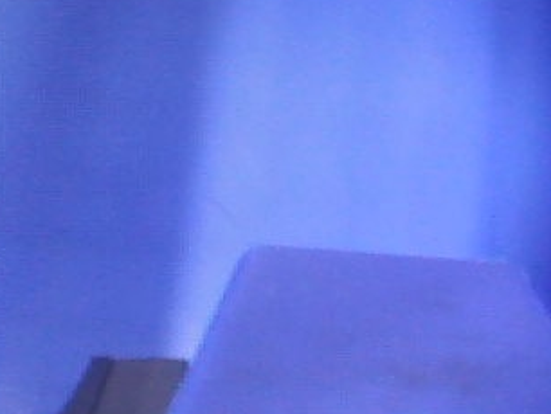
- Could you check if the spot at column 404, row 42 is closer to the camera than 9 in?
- no
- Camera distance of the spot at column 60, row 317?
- 13.0 in
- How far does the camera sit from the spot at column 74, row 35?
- 14.2 in
